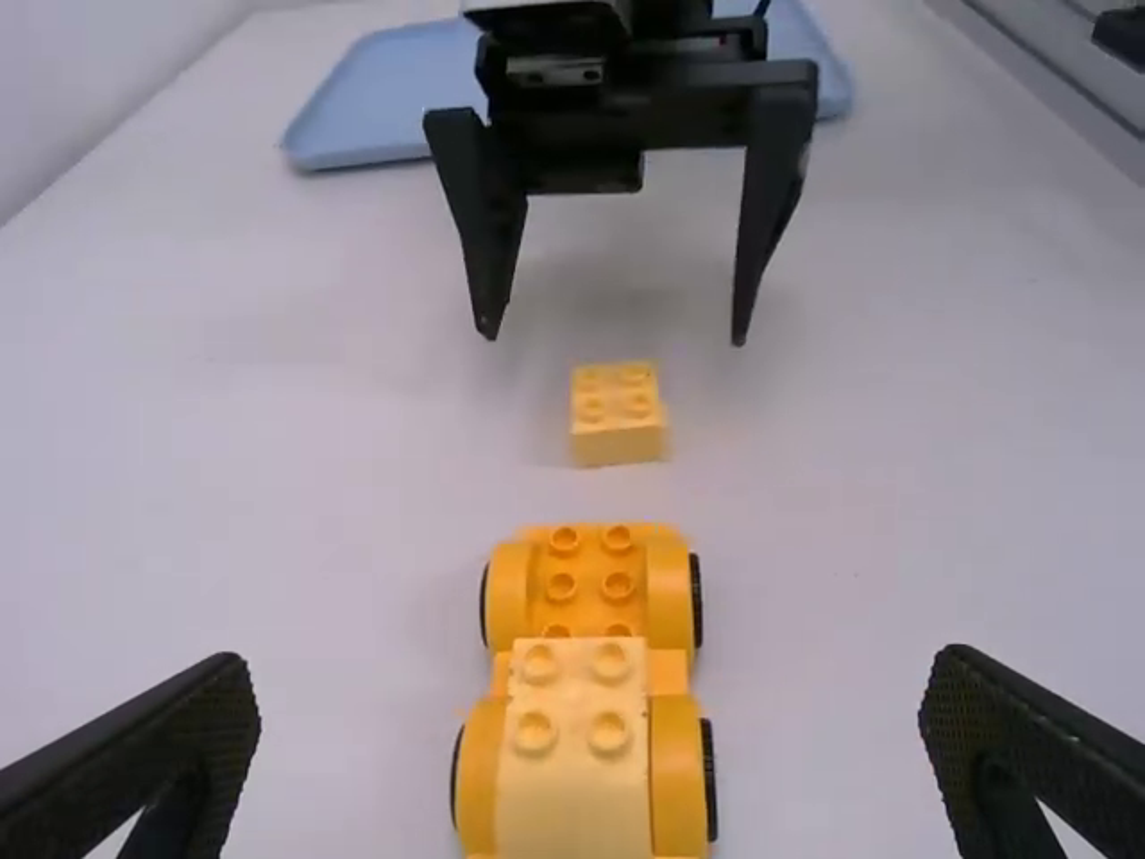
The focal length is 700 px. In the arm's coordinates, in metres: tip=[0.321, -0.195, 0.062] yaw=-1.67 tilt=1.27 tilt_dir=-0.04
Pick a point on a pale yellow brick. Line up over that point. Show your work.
Pale yellow brick: at (573, 752)
Going straight down, the gripper lands at: (646, 839)
Error right in the picture ≈ -0.015 m
Error up in the picture ≈ 0.017 m
Picture right, in the arm's axes = (cos(yaw), sin(yaw)) = (cos(-1.67), sin(-1.67)) = (-0.099, -0.995)
Picture up, in the arm's axes = (-sin(yaw), cos(yaw)) = (0.995, -0.099)
Move = error right * picture right + error up * picture up = -0.015 * (-0.099, -0.995) + 0.017 * (0.995, -0.099) = (0.018, 0.013) m
New position = tip + move = (0.321, -0.195) + (0.018, 0.013) = (0.339, -0.182) m
Length of the move = sqrt(0.018^2 + 0.013^2) = 0.022 m
Lined up already (within 0.02 m)? 0.022 >= 0.02, so no
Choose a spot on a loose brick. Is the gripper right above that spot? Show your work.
Loose brick: at (616, 416)
Going straight down, the gripper lands at: (646, 839)
Error right in the picture ≈ -0.004 m
Error up in the picture ≈ 0.139 m
Picture right, in the arm's axes = (cos(yaw), sin(yaw)) = (cos(-1.67), sin(-1.67)) = (-0.099, -0.995)
Picture up, in the arm's axes = (-sin(yaw), cos(yaw)) = (0.995, -0.099)
Move = error right * picture right + error up * picture up = -0.004 * (-0.099, -0.995) + 0.139 * (0.995, -0.099) = (0.139, -0.010) m
New position = tip + move = (0.321, -0.195) + (0.139, -0.010) = (0.460, -0.205) m
Length of the move = sqrt(0.139^2 + (-0.010)^2) = 0.139 m
Lined up (within 0.02 m)? 0.139 >= 0.02, so no
